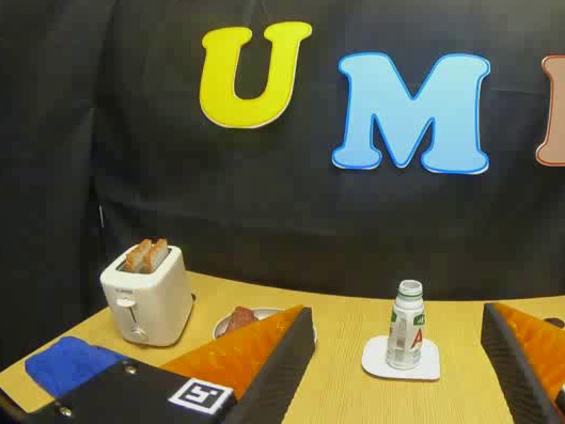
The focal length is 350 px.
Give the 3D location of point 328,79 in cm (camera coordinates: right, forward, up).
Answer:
(8.6, 70.4, 32.6)

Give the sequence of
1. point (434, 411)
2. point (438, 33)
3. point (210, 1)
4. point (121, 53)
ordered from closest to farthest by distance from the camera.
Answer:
point (434, 411)
point (438, 33)
point (210, 1)
point (121, 53)

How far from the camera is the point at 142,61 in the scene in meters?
0.854

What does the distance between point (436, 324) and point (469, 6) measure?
814 millimetres

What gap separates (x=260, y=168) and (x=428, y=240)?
43.0cm

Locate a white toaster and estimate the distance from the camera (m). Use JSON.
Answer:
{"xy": [145, 299], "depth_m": 0.571}

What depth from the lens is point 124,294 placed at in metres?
0.563

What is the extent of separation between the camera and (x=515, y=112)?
0.588 meters

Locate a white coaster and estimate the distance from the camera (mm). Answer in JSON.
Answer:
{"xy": [403, 371], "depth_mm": 521}

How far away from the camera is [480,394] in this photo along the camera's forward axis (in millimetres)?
425

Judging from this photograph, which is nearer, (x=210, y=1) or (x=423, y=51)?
(x=423, y=51)

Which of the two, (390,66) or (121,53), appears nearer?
(390,66)

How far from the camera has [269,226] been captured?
0.848 meters

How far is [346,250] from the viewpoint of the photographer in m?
0.801

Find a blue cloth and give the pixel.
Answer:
(72, 366)

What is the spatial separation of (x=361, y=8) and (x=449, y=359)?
0.849m

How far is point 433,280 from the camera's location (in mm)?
758

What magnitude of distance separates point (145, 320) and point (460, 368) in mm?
561

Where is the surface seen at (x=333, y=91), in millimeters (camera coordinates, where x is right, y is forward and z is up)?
(100, 708, 296)

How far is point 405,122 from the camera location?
67.3 cm
